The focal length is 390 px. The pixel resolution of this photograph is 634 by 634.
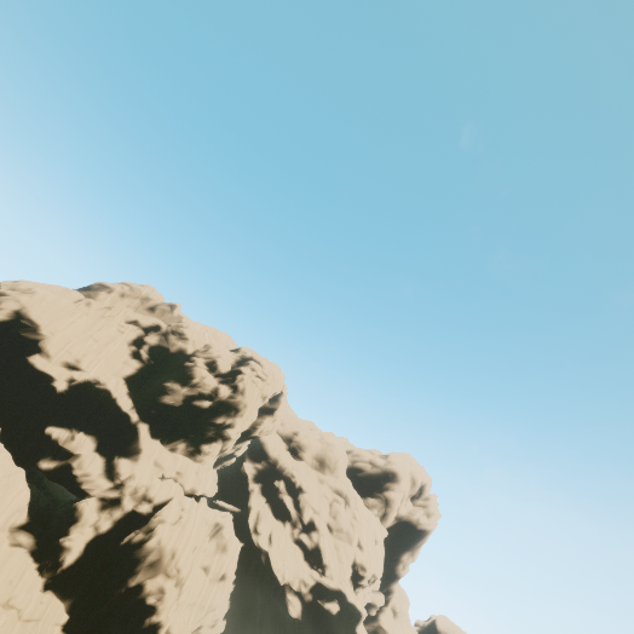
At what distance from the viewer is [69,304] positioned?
49949 millimetres

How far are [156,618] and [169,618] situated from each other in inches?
49.7

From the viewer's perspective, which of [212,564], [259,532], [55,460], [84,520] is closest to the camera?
[84,520]

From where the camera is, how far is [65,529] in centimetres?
3638

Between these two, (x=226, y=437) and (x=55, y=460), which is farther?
(x=226, y=437)

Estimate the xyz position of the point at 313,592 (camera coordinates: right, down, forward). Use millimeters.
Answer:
(-470, 35696, 52936)

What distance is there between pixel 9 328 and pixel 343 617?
53311 millimetres

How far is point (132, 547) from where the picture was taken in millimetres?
37608

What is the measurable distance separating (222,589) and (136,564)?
1376 cm

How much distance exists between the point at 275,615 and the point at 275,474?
2064cm

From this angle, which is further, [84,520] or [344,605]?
[344,605]

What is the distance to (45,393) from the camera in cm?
4349

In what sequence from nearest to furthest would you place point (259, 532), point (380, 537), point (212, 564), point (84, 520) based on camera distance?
point (84, 520)
point (212, 564)
point (259, 532)
point (380, 537)

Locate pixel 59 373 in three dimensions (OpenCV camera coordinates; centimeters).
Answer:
(-2957, 636, 4423)

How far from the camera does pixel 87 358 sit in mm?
46965

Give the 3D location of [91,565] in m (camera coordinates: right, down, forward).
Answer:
(-20.77, 22.71, 36.59)

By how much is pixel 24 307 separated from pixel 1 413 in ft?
38.9

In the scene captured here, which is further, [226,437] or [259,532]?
[259,532]

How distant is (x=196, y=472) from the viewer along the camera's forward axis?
47.0m

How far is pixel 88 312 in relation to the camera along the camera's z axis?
173 ft

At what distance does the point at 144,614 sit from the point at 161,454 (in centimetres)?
1443

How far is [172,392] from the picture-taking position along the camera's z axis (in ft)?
159

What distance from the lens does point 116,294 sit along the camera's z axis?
59509mm
